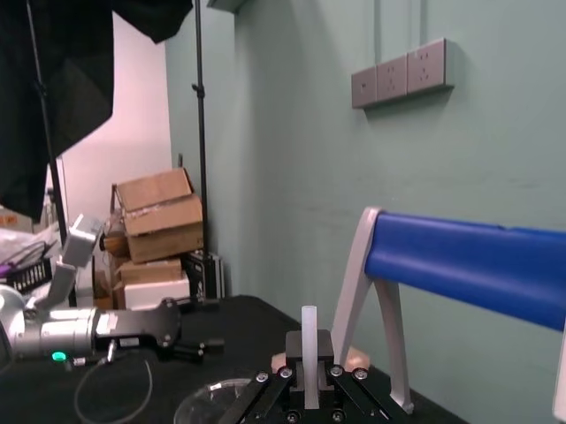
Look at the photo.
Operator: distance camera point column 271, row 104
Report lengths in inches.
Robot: About 50.2 in.
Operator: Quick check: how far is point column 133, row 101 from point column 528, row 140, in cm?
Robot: About 242.1 cm.
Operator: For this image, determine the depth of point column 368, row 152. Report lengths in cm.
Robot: About 89.1 cm.
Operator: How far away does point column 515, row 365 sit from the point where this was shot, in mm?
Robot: About 629 mm.
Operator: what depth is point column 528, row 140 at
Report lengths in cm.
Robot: About 58.1 cm.
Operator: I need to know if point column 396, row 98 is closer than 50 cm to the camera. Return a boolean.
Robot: False
